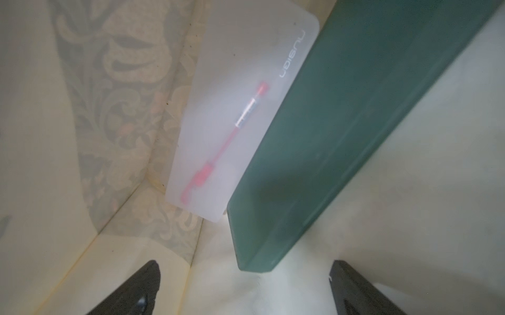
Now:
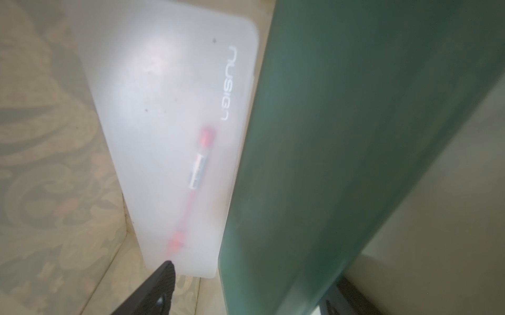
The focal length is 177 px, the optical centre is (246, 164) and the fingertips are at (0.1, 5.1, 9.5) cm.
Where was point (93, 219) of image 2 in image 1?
[135, 149]
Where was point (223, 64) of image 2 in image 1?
[294, 39]
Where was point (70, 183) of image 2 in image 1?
[135, 110]
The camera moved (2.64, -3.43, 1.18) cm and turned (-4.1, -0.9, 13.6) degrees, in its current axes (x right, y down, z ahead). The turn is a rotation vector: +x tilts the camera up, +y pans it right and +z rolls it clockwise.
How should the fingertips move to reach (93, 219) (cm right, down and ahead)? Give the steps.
In image 1: (135, 149)
Lens distortion: small, but non-square pixels can throw off triangulation
Estimated depth ~ 15.1 cm
Right of the camera ~ -13.0 cm
Down from the camera ~ 4.3 cm
From the fingertips = (right, down, depth) - fingertips = (-13.0, 4.3, 15.1) - (0.1, 5.1, 9.5) = (-13.1, -0.8, 5.6) cm
Between the fingers? no
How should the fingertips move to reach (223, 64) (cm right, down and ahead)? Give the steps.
In image 1: (294, 39)
Lens distortion: small
With the camera's turn undone = (294, 39) rotated by (4.1, 0.9, -13.6) degrees = (266, 10)
Parallax in y = 10 - 64 = -54 px
Pixels from centre = 10 - 164 = -154 px
Depth = (focal length * move down - pixels from centre * move ahead) / parallax = (177 * (-3.43) - (-154) * 1.18) / (-54) = (-607.11 - (-181.72)) / (-54) = -425.39 / (-54) = 7.9 cm
Right of the camera ~ -1.0 cm
Down from the camera ~ -4.2 cm
From the fingertips = (right, down, depth) - fingertips = (-1.0, -4.2, 7.9) - (0.1, 5.1, 9.5) = (-1.1, -9.3, -1.6) cm
Between the fingers? no
